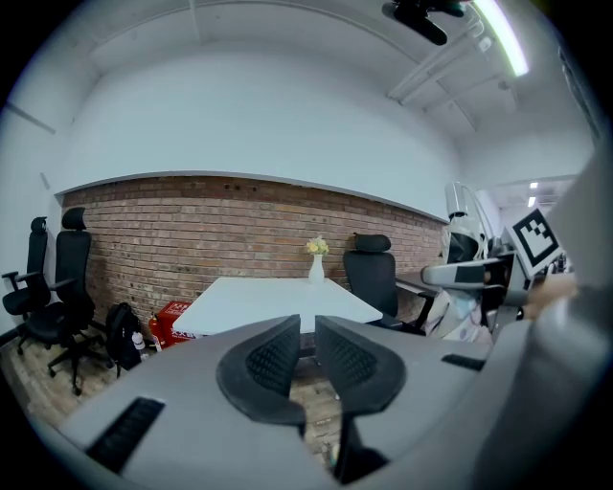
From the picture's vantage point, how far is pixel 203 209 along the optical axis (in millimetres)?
881

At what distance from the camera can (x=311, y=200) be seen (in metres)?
1.087

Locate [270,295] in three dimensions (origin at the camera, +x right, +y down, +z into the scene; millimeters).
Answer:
(-189, 267, 733)

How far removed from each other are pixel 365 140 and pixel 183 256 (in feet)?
5.629

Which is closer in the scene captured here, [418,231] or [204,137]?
[204,137]

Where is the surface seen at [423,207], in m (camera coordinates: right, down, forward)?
(1.276, -0.413, 1.293)

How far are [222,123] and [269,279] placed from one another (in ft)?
3.779

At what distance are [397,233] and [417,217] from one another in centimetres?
43.2

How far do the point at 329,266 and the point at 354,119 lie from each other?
1.319 meters

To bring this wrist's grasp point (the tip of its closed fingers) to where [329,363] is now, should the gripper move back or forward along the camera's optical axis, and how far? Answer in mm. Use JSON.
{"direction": "back", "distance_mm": 18}

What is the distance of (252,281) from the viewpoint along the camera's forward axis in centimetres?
92.7

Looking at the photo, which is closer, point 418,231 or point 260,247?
point 260,247

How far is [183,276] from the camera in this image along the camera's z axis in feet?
2.827

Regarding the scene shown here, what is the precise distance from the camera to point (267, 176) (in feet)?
2.846

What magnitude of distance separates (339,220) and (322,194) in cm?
25.3

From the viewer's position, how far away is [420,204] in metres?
1.276

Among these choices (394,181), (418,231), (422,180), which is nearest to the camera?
(394,181)

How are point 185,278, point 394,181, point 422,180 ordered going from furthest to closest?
1. point 422,180
2. point 394,181
3. point 185,278

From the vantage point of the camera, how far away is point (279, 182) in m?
1.011

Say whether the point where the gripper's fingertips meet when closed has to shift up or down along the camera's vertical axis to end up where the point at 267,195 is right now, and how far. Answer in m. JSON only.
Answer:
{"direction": "up", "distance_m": 0.412}

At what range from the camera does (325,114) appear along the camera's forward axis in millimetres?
922

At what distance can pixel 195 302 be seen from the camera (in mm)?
529

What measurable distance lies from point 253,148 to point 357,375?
1.091 meters

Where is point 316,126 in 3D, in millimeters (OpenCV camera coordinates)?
(77, -894, 911)

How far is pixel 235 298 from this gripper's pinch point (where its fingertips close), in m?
0.681

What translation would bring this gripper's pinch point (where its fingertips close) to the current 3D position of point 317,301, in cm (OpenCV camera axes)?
(4.8, 23.0, 58.0)

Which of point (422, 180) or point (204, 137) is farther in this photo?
point (422, 180)
